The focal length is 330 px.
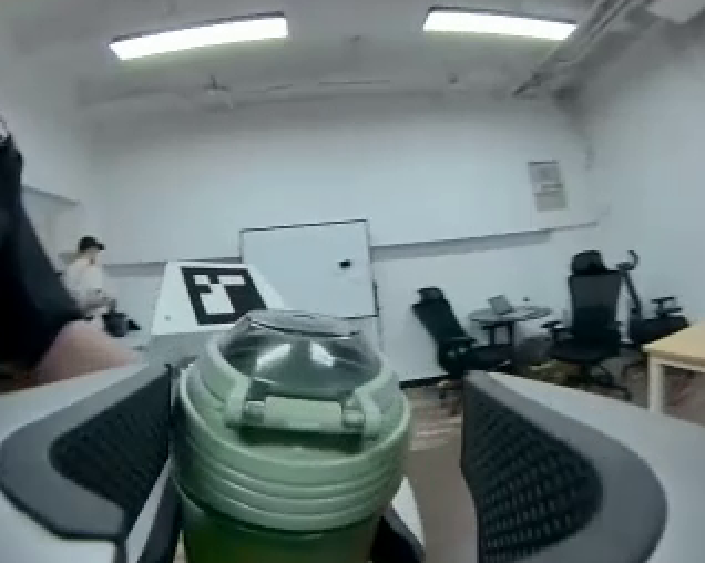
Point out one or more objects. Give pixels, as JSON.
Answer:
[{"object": "pale green lid", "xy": [291, 404]}]

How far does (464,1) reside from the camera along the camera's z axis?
87.01 inches

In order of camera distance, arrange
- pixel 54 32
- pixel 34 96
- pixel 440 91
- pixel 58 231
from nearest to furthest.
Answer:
1. pixel 54 32
2. pixel 34 96
3. pixel 58 231
4. pixel 440 91

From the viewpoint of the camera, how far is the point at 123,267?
10.344ft

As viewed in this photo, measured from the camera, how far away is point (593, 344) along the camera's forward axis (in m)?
2.577

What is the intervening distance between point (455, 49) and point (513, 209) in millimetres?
1813

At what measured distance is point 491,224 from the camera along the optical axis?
11.295ft

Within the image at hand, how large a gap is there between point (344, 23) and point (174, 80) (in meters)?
1.890

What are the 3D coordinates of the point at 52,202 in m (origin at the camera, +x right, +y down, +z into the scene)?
(-3.023, -0.665, 2.532)

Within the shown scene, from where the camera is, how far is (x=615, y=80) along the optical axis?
2735 millimetres

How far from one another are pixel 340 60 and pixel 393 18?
0.734 metres

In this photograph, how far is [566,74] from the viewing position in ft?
10.043

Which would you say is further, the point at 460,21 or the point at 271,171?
the point at 271,171

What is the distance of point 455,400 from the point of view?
10.235ft

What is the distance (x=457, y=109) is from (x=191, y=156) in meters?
3.014

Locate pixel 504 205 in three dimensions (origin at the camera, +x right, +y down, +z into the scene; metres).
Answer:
(1.667, -0.782, 3.444)

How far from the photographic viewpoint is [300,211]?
326.4 cm

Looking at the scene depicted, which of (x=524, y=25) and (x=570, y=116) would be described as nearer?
(x=524, y=25)
